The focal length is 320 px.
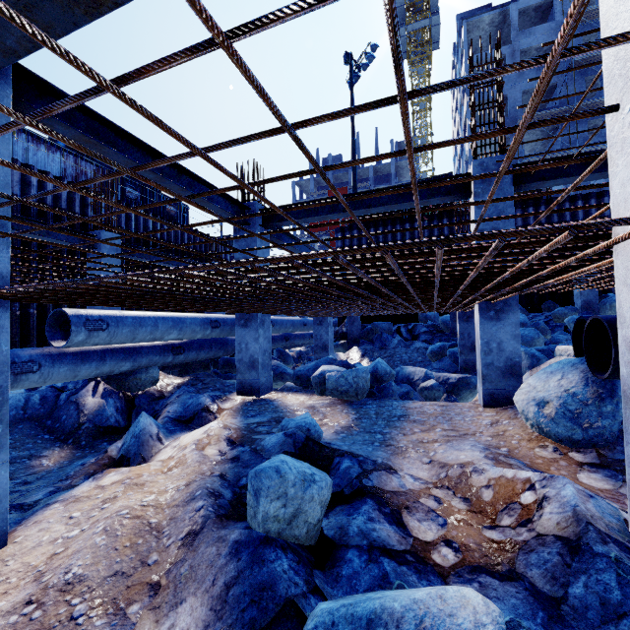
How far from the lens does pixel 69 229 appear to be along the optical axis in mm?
8273

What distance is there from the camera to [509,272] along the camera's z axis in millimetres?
2092

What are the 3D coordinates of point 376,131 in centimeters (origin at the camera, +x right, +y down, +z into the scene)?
(1307, -3901, 6694)

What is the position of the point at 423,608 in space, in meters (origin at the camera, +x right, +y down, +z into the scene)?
(0.44, 1.18, 1.26)

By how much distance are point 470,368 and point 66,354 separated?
10416 millimetres

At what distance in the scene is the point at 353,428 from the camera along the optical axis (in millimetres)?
4551

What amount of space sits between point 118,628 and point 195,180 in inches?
229

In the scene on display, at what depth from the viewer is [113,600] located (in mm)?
2090

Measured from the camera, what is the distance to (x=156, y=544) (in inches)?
98.0

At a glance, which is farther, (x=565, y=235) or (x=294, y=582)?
(x=294, y=582)

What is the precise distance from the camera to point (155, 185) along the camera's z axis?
5.83ft

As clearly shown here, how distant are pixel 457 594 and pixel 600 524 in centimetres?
148

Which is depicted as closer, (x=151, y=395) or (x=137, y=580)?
(x=137, y=580)

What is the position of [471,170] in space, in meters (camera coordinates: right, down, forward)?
(2.86, -2.65, 5.78)

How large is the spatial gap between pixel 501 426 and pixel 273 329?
8780 millimetres

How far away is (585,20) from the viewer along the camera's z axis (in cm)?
2786

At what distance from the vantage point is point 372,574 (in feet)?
6.96

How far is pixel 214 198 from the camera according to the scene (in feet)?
20.2

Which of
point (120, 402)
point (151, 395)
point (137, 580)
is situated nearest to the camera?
point (137, 580)

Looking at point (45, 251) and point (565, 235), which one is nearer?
point (565, 235)

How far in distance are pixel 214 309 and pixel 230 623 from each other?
4100mm

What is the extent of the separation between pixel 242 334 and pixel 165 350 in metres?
2.22

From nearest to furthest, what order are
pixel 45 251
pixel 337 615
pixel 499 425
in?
pixel 337 615
pixel 45 251
pixel 499 425
